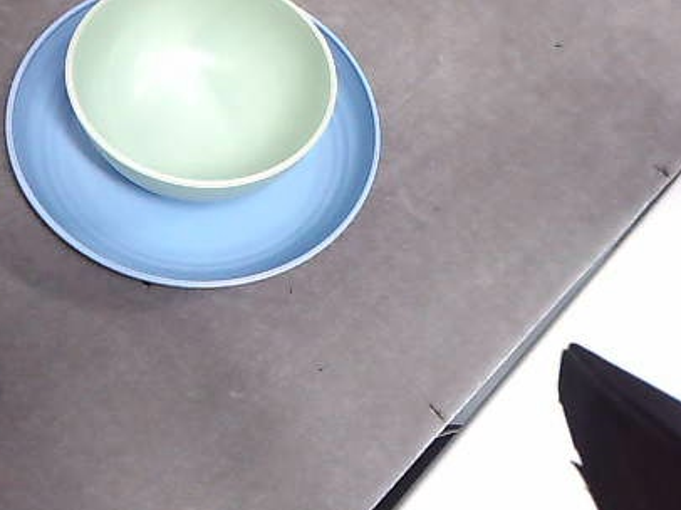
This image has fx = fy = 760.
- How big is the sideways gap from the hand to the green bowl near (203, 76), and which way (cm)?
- 4.7 cm left.
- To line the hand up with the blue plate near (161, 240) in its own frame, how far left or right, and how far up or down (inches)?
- 2.5 in left; 3.6 in down.
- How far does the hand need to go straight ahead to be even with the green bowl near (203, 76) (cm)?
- 34.0 cm.
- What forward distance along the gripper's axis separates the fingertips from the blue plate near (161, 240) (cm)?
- 25.2 cm.
